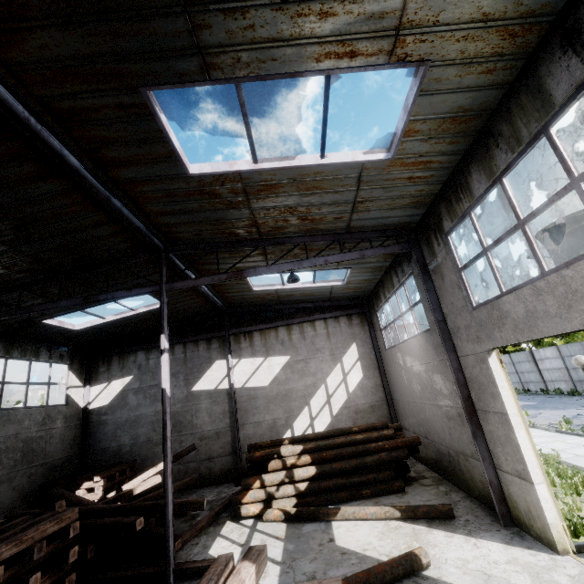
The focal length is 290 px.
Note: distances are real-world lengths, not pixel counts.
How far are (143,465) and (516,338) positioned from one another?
16.7 m

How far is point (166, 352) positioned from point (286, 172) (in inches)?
232

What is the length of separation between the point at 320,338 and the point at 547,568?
11532 millimetres

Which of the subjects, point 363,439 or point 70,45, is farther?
point 363,439

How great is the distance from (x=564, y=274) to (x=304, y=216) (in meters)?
5.69

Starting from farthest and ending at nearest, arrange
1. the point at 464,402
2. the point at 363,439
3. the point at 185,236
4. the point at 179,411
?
the point at 179,411, the point at 363,439, the point at 185,236, the point at 464,402

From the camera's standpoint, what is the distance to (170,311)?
14.9 m

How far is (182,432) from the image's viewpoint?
15.0 meters

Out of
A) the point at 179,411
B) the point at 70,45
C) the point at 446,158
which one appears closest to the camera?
the point at 70,45

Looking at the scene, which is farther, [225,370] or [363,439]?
[225,370]

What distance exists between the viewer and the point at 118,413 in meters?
15.4

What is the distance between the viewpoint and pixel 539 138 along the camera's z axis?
15.0ft

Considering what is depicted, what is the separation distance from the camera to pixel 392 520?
790 centimetres

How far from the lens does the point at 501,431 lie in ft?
21.7

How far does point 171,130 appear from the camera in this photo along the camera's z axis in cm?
552

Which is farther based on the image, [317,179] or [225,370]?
[225,370]

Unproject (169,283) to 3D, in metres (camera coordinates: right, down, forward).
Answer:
(-3.78, -0.27, 8.99)

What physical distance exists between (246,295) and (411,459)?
10668mm

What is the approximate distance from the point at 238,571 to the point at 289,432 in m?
11.9

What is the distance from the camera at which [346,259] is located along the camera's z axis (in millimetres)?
8938

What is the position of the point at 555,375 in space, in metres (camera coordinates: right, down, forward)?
(22.44, 7.12, 24.89)

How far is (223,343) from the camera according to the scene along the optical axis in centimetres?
1630

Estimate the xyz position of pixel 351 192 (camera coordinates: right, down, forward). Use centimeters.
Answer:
(150, -249, 735)
